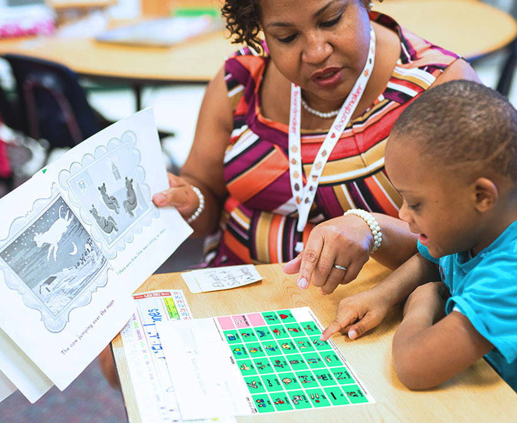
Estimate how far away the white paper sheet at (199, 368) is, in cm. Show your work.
Opposite edges: (194, 319), (221, 418)
True span ~ 16.7 cm
Span in the image = sqrt((221 - 194)**2 + (418 - 319)**2) = 103 px
Focal length ~ 670 px
Depth = focal length * true span / span in the image = 670 * 16.7 / 103 = 108.6 cm
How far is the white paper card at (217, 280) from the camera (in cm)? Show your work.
Opposite edges: (185, 283), (260, 273)
True span ~ 16.0 cm
Span in the image = sqrt((260 - 185)**2 + (283 - 273)**2) = 76 px
Depth = focal length * true span / span in the image = 670 * 16.0 / 76 = 141.1 cm
